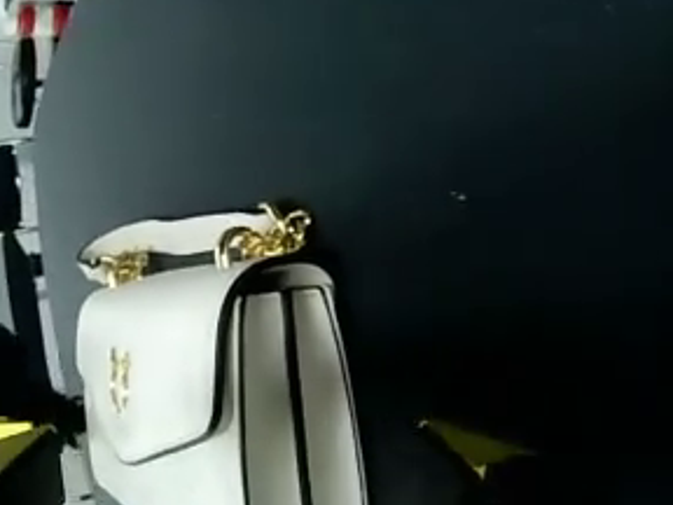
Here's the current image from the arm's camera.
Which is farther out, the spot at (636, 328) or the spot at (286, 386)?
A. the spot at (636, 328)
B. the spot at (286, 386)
B.
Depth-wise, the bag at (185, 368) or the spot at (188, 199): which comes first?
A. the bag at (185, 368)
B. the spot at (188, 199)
A.
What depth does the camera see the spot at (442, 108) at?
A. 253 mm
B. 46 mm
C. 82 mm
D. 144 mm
D.
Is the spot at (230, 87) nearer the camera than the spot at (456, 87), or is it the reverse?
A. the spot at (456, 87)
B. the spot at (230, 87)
A.
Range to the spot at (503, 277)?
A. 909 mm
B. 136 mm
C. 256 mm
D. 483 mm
B.
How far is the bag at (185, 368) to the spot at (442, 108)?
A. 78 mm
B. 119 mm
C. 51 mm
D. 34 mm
B.
